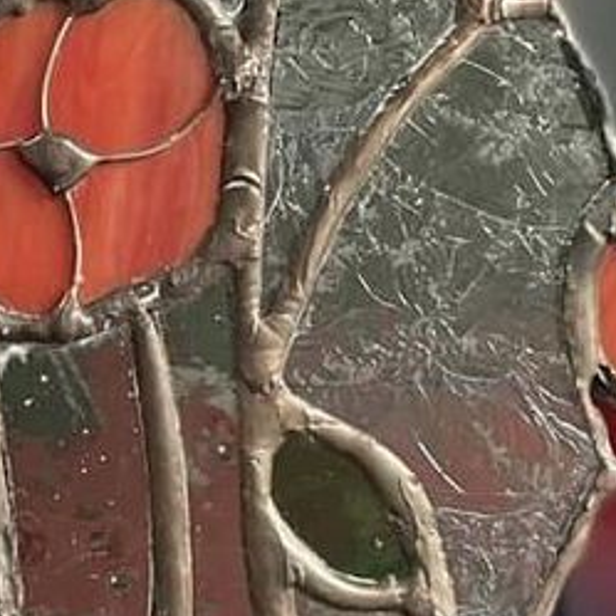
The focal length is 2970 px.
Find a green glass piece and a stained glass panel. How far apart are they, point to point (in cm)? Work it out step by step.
Green glass piece: pixel (340, 510), depth ≈ 38.3 cm
Stained glass panel: pixel (18, 335), depth ≈ 37.4 cm
Gap in the image plane ≈ 4.7 cm
Depth gap = 38.3 − 37.4 = 0.9 cm
Distance = √(gap in the image plane² + depth gap²) = √(4.7² + 0.9²) = 4.8 cm
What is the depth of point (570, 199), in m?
0.388
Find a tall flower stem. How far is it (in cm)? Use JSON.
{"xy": [275, 577], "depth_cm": 37.9}
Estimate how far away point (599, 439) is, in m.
0.387
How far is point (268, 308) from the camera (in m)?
0.380
